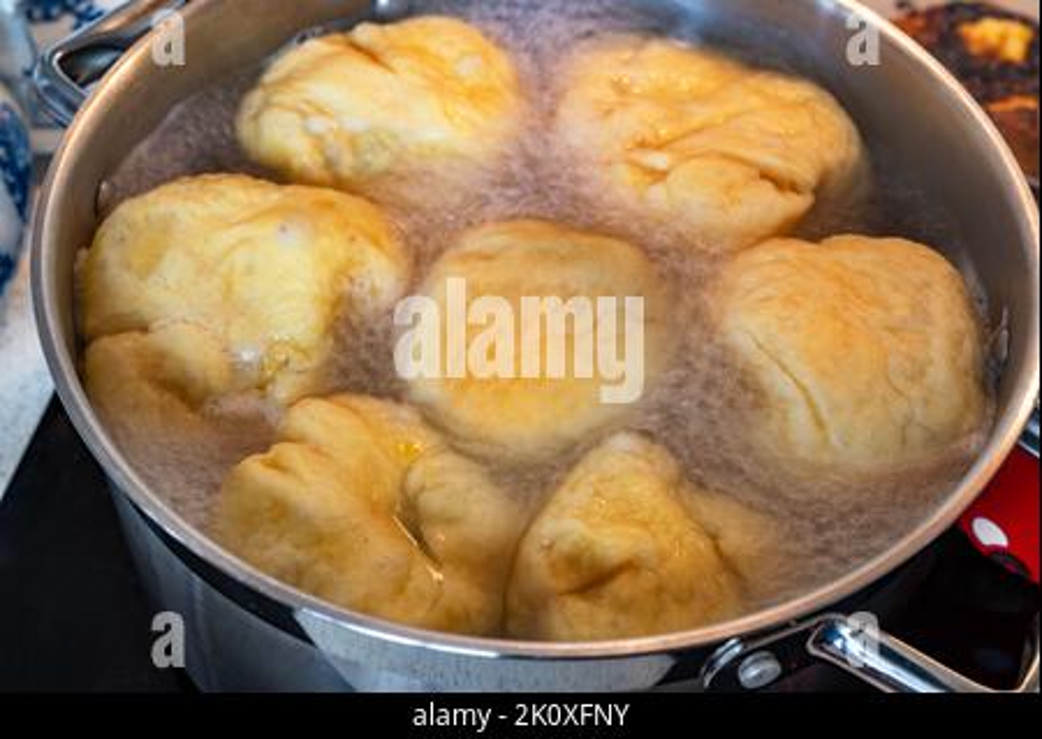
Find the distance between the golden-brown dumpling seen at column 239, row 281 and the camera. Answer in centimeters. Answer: 50.9 centimeters
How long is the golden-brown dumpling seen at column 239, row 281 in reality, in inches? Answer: 3.5 inches
